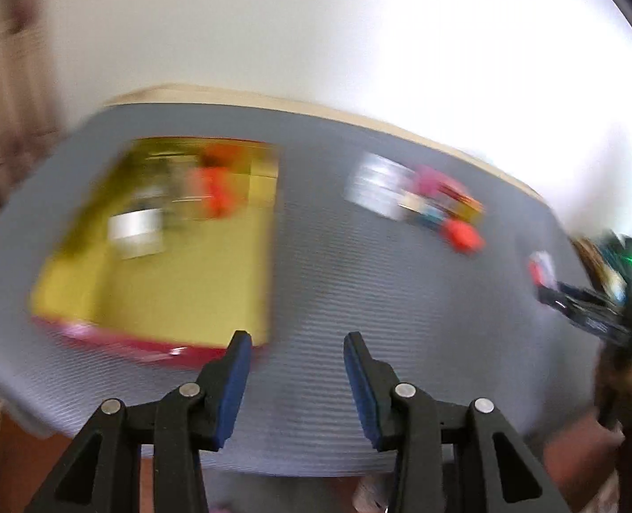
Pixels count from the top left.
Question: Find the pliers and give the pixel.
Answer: I don't see any pliers in this image.

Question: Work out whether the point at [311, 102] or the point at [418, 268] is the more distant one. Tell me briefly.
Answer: The point at [311, 102], it's more distant.

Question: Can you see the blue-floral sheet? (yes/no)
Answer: no

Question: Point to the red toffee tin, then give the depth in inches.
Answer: [159, 242], 9 in

